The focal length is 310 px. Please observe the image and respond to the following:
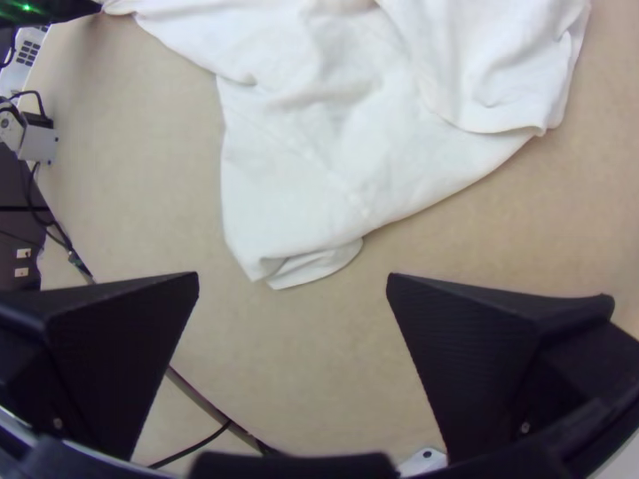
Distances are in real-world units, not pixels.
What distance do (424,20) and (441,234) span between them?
0.159m

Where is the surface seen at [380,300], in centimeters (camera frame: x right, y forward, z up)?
(4.4, 21.5, -4.4)

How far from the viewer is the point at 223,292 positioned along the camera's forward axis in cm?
24.9

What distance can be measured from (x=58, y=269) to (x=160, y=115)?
0.304 meters

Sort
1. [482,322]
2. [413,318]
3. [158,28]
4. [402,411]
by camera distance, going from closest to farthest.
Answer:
[482,322]
[413,318]
[402,411]
[158,28]

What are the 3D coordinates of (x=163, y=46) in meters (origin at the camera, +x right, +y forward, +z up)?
(-0.164, 0.244, 0.202)

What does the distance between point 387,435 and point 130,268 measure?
0.302 metres

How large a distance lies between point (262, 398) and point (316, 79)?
0.893ft

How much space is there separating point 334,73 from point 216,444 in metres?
0.391

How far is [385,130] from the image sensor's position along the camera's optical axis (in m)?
0.199

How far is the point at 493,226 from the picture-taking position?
18.9cm

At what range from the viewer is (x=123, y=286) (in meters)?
0.065

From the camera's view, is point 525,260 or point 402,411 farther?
point 402,411

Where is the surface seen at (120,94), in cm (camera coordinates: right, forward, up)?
(-22.7, 26.4, 16.1)

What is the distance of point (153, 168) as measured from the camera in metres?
0.257

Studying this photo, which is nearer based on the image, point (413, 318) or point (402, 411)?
point (413, 318)

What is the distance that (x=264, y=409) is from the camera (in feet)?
0.828

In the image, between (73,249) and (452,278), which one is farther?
(73,249)

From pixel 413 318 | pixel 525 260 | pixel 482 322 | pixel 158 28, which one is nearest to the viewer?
pixel 482 322

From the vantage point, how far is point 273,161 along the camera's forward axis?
0.213 metres

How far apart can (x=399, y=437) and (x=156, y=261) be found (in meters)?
0.280

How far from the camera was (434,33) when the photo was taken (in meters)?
0.177

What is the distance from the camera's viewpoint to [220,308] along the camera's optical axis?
25.1cm
